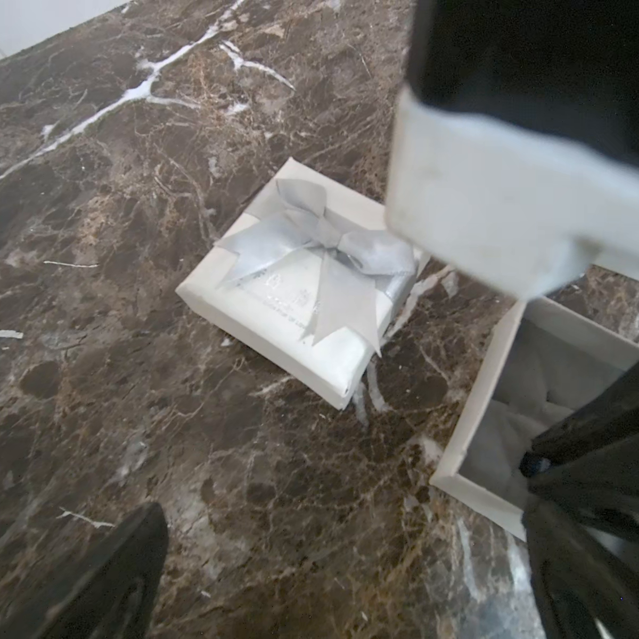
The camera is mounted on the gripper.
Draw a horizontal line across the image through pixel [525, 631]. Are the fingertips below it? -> No.
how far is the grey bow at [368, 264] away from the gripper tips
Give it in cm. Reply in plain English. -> Straight-line range from the fingertips to the grey bow at [368, 264]: 7.7 centimeters.
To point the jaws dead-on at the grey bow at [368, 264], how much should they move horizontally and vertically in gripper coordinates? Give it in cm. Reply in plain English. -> To center the grey bow at [368, 264] on the tool axis, the gripper moves 0.8 centimeters right and 4.5 centimeters up.
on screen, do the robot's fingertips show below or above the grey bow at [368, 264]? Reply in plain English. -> In the camera image, the robot's fingertips are below the grey bow at [368, 264].
